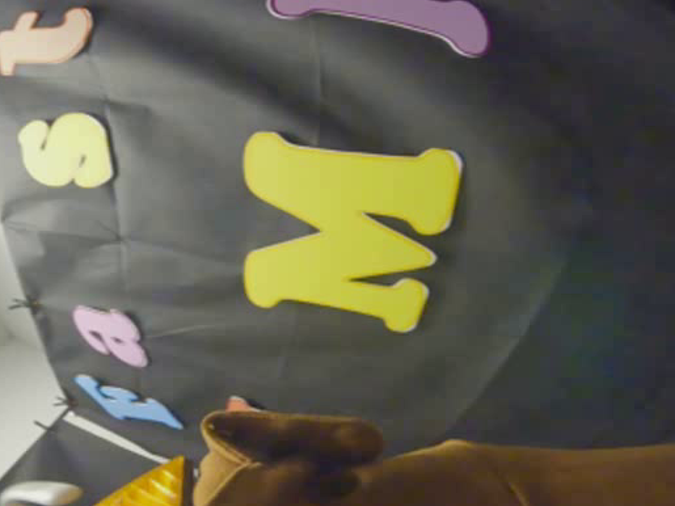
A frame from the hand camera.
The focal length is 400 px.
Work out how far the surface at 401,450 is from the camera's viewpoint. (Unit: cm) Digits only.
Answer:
73.0
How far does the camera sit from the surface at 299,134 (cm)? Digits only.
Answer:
44.5
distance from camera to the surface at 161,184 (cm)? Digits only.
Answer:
52.5
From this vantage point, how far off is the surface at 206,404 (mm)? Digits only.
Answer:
777
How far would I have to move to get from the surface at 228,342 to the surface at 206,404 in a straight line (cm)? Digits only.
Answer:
22.9
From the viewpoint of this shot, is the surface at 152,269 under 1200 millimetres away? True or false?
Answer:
true
